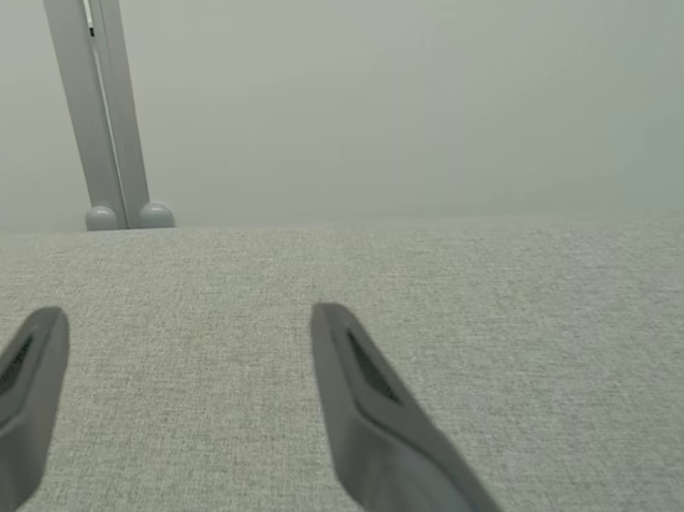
- Is the gap between the camera and the spot at <442, 332> smaller than 20cm? (Y/N)
- N
- In this picture, how far from the camera is the spot at <205, 401>? Tell me briefly.
- The spot at <205, 401> appears at a camera distance of 24cm.
- Please estimate how far the spot at <205, 401> lies from the spot at <647, 94>. Answer in a sentence.
- The distance from the spot at <205, 401> to the spot at <647, 94> is 59cm.
- Report the depth value at the spot at <647, 94>. Tell me briefly.
- From the lens, the spot at <647, 94> is about 67cm away.
- Seen from the camera, which is farther off, the spot at <617, 306> or the spot at <543, 386>? Answer in a sentence.
- Of the two, the spot at <617, 306> and the spot at <543, 386>, the farther is the spot at <617, 306>.
- In this picture, how far from the camera is the spot at <345, 422>? Answer in a sentence.
- The estimated depth of the spot at <345, 422> from the camera is 9cm.
